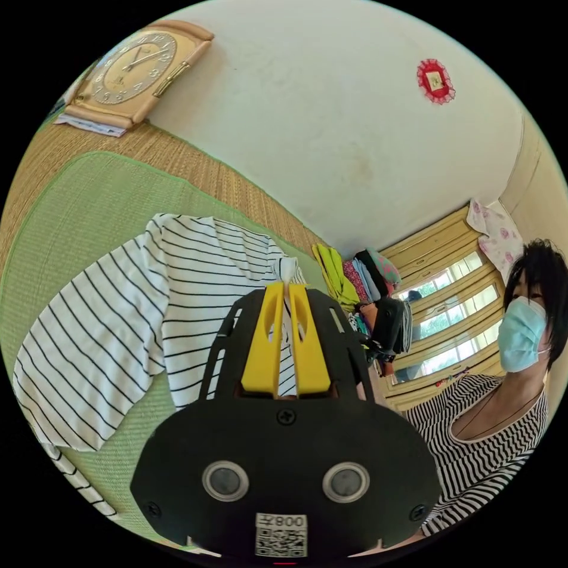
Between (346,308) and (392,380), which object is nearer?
(346,308)

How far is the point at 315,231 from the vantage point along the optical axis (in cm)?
113.2

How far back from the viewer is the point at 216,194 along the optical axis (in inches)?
18.26

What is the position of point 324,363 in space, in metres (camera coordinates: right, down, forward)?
(0.018, 0.035, 0.069)

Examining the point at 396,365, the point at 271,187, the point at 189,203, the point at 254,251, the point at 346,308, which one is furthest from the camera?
the point at 396,365

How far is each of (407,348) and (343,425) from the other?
137.8 cm

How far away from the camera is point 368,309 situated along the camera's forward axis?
35.23 inches

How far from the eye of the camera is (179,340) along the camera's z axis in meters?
0.21

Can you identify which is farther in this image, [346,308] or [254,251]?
[346,308]

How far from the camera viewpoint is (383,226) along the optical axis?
48.73 inches

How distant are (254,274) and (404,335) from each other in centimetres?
119.9

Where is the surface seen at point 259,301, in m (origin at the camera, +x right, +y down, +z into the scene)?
(-0.015, 0.011, 0.103)

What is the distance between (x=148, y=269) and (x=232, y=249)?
229 mm

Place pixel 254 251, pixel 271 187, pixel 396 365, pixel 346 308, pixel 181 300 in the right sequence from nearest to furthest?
pixel 181 300
pixel 254 251
pixel 271 187
pixel 346 308
pixel 396 365

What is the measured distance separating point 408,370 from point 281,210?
194.6cm

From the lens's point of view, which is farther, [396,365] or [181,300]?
[396,365]

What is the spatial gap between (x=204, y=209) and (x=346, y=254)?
4.602ft

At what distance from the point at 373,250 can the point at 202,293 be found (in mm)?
1344

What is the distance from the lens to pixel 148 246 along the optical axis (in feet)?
0.73

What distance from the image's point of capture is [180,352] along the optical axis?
0.20 m

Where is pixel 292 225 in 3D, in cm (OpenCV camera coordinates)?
(4.5, -30.9, 86.8)

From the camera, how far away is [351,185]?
0.80 meters

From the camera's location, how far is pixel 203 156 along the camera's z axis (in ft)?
1.55
